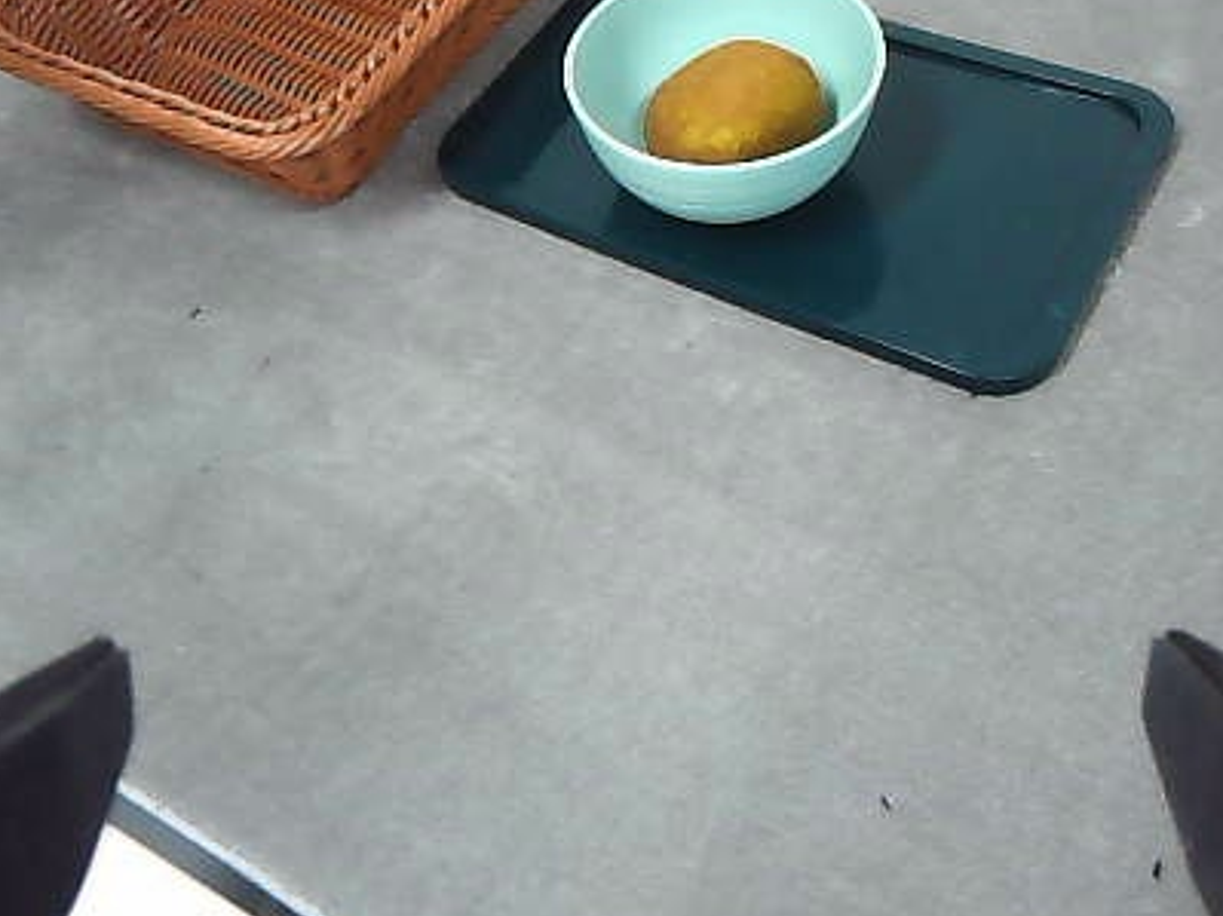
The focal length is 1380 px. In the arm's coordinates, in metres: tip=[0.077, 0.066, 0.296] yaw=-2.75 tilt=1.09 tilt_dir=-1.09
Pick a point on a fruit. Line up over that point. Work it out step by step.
Fruit: pixel (737, 102)
Going straight down, the gripper lands: below the picture
Error right in the picture ≈ 0.000 m
Error up in the picture ≈ 0.351 m
Picture right, in the arm's axes = (cos(yaw), sin(yaw)) = (cos(-2.75), sin(-2.75)) = (-0.924, -0.382)
Picture up, in the arm's axes = (-sin(yaw), cos(yaw)) = (0.382, -0.924)
Move = error right × picture right + error up × picture up = 0.000 × (-0.924, -0.382) + 0.351 × (0.382, -0.924) = (0.134, -0.324) m
New position = tip + move = (0.077, 0.066) + (0.134, -0.324) = (0.211, -0.258) m
Distance to move = √(0.134² + (-0.324)²) = 0.351 m
Lined up to begin with (within 0.02 m)? 0.351 ≥ 0.02, so no
